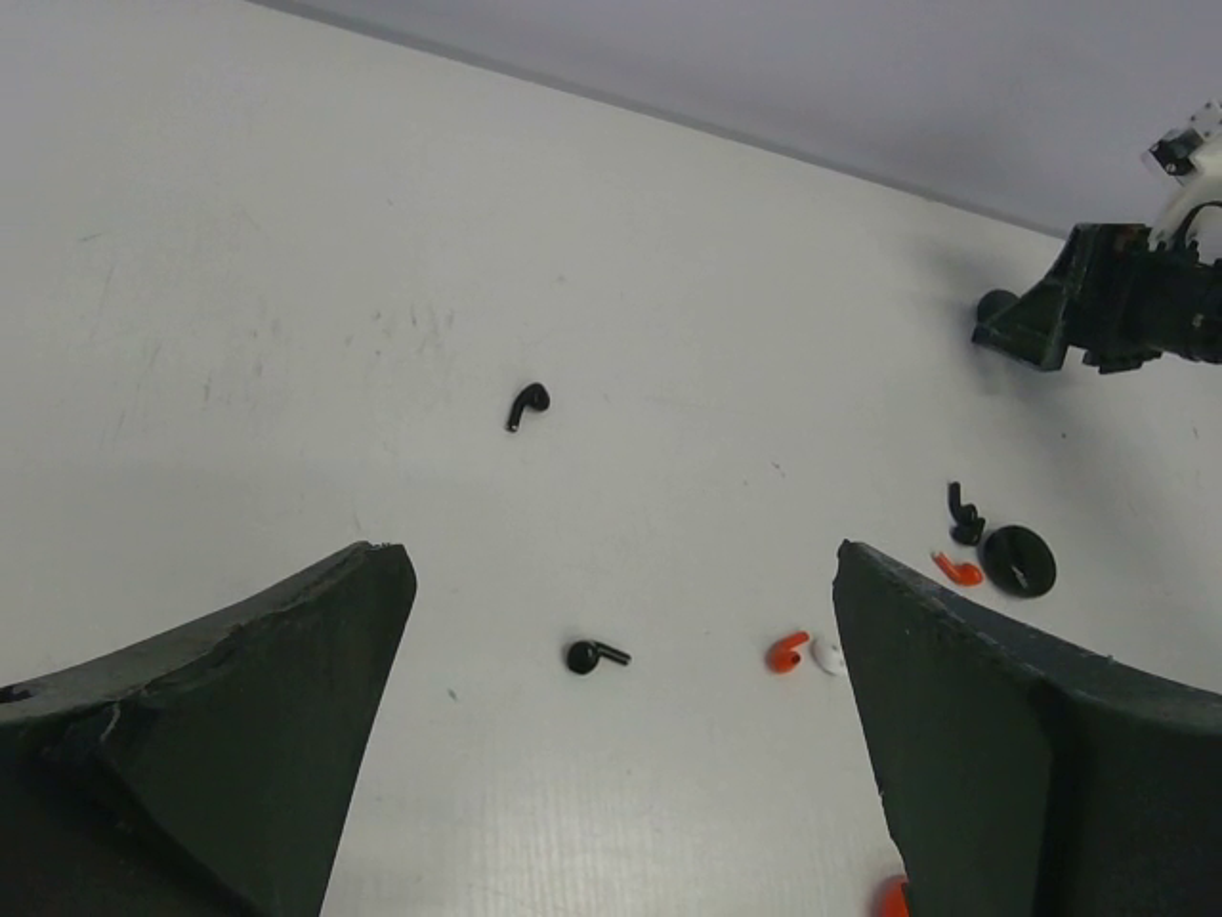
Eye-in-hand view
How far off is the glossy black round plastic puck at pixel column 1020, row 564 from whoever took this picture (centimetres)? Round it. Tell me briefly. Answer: Somewhere near 48 centimetres.
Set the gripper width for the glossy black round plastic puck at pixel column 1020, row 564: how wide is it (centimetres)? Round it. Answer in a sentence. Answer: It's about 5 centimetres across.
